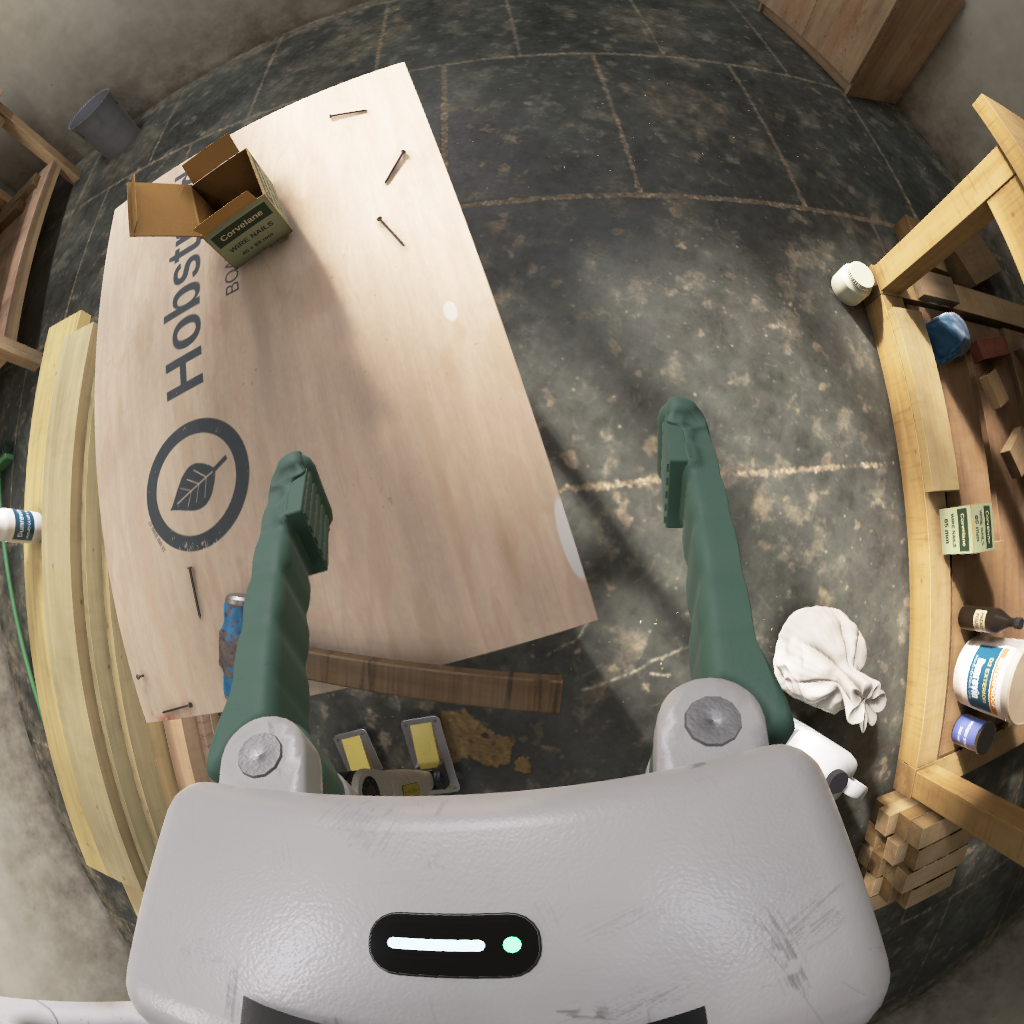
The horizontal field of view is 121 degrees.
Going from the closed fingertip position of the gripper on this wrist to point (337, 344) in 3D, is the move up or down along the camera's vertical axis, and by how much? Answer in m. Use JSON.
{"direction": "up", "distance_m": 0.172}

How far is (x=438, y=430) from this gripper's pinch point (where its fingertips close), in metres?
0.327

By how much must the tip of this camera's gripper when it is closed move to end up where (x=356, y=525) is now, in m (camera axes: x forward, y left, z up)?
(0.311, 0.152, -0.033)

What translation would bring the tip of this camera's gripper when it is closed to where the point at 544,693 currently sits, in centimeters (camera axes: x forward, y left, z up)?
(26.5, -4.0, -19.3)

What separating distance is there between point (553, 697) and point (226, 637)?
0.345 meters

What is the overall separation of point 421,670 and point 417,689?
20 millimetres

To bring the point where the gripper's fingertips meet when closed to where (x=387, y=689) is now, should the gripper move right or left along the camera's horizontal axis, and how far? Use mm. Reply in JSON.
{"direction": "left", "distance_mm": 113}

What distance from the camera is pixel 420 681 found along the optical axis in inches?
17.47

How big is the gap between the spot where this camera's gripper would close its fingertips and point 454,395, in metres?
0.336

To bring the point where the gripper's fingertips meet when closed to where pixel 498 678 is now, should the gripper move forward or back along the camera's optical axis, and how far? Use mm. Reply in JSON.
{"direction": "forward", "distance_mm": 267}

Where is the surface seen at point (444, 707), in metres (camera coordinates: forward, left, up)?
(1.163, 0.172, -0.500)

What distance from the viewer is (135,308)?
21.34 inches

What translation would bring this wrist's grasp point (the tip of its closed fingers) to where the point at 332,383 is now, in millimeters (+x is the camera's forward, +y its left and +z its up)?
(327, 190, 124)

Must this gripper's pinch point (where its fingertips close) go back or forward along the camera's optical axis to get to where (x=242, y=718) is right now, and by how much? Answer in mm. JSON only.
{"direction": "back", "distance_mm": 96}

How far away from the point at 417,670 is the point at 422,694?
0.081 ft

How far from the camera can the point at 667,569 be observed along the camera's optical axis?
1.158 meters

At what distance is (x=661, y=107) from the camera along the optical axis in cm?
129.1

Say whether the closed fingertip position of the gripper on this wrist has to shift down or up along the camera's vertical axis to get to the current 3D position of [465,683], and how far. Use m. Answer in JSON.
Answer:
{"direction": "down", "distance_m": 0.183}

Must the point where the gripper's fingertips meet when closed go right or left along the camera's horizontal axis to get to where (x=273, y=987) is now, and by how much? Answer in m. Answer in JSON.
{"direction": "left", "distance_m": 0.018}

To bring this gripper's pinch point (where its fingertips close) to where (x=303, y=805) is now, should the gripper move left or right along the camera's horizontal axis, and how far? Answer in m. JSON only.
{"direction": "left", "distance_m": 0.019}
